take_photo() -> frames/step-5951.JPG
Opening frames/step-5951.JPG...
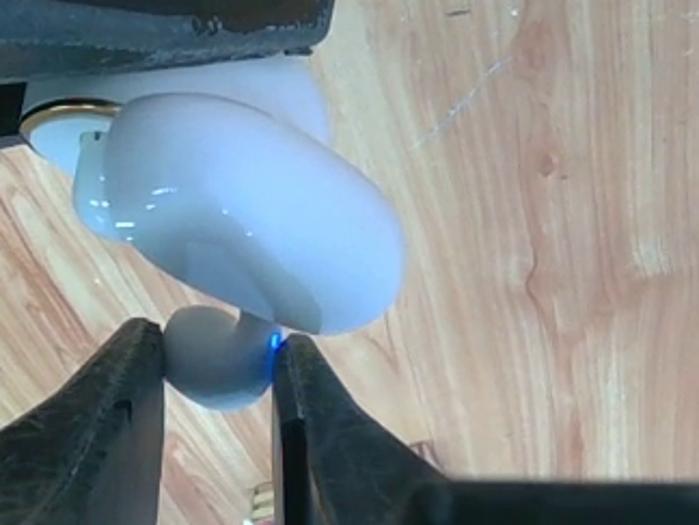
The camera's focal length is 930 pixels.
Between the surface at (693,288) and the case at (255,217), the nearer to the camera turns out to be the case at (255,217).
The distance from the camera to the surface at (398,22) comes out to 292 mm.
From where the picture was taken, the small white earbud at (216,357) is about 131 mm away.
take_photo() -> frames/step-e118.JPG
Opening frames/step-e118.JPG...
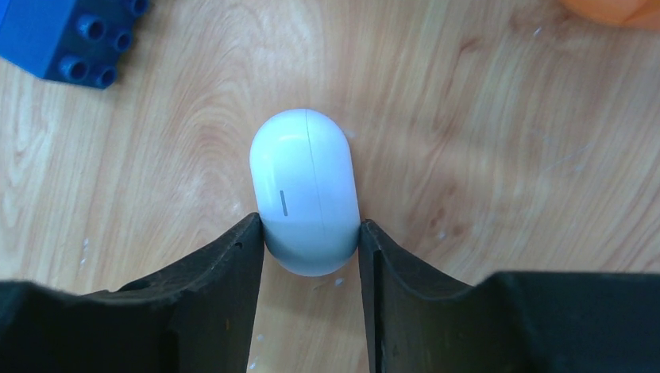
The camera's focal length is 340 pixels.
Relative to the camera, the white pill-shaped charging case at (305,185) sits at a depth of 127 mm.
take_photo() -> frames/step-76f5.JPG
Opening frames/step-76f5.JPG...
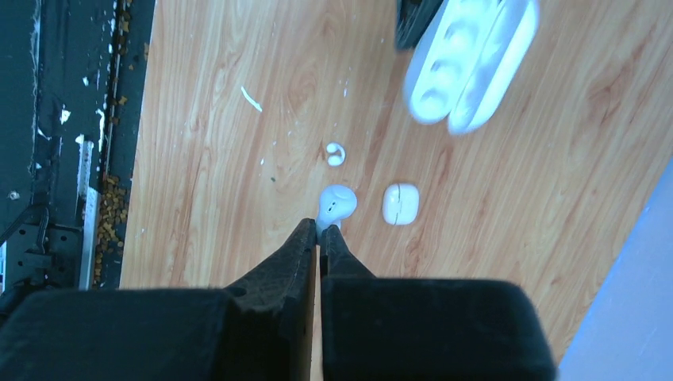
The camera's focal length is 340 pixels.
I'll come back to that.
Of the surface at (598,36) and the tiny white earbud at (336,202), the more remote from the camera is the surface at (598,36).
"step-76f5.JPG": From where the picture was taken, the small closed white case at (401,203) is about 422 mm away.
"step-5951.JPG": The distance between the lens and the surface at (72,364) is 395 mm.
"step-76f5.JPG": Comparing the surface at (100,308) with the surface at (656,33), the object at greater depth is the surface at (656,33).
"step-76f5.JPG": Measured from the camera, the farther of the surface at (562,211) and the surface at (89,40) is the surface at (562,211).
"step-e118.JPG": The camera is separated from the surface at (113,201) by 154 mm.
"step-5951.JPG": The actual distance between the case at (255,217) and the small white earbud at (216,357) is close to 33 mm.
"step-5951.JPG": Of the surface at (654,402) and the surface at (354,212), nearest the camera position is the surface at (354,212).
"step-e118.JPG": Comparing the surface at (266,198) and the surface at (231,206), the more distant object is the surface at (231,206).
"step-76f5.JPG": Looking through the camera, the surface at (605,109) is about 454 mm away.
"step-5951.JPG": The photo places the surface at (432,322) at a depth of 390 mm.
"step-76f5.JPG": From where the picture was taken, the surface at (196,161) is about 391 mm away.
